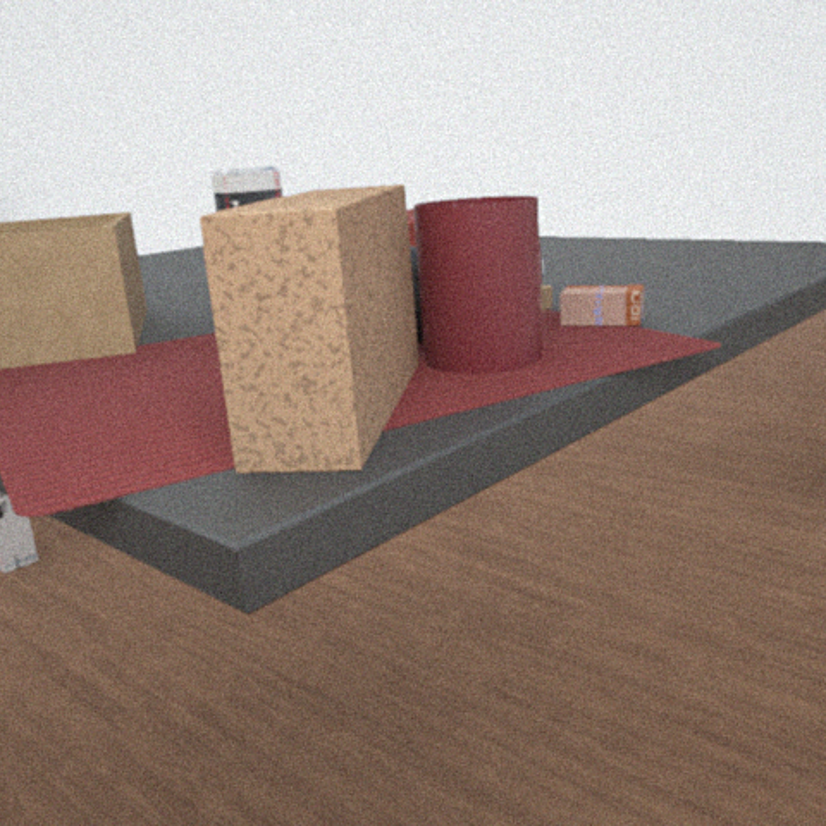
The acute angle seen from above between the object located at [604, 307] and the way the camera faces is 69°.
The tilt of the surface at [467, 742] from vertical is 90°.
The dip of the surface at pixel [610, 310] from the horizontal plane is 90°.
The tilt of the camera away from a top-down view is 73°.
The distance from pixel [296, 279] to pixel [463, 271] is 16.5 cm.
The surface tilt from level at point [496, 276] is 90°.
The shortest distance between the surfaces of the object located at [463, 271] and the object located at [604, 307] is 4.1 cm.
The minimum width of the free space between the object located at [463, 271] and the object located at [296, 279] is 0.4 cm.
